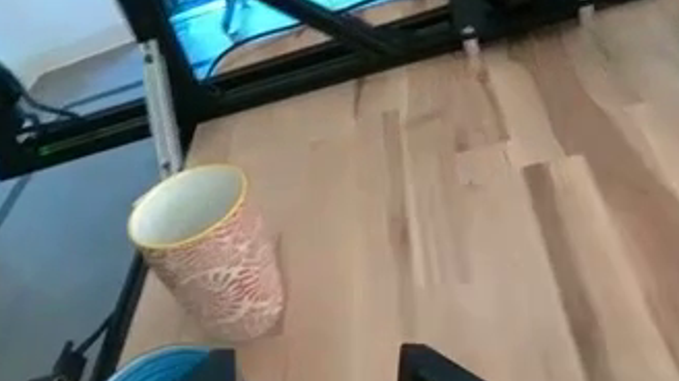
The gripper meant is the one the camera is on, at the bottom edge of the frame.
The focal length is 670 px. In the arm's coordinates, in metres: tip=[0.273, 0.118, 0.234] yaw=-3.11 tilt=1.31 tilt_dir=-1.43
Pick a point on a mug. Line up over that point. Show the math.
Mug: at (203, 189)
Spot straight below the gripper: below the picture
Error right in the picture ~ -0.103 m
Error up in the picture ~ 0.327 m
Picture right, in the arm's axes = (cos(yaw), sin(yaw)) = (cos(-3.11), sin(-3.11)) = (-1.000, -0.032)
Picture up, in the arm's axes = (-sin(yaw), cos(yaw)) = (0.032, -1.000)
Move = error right * picture right + error up * picture up = -0.103 * (-1.000, -0.032) + 0.327 * (0.032, -1.000) = (0.113, -0.324) m
Target = tip + move = (0.273, 0.118) + (0.113, -0.324) = (0.386, -0.206) m
Distance to move = sqrt(0.113**2 + (-0.324)**2) = 0.343 m
Already lined up (within 0.02 m)? 0.343 >= 0.02, so no
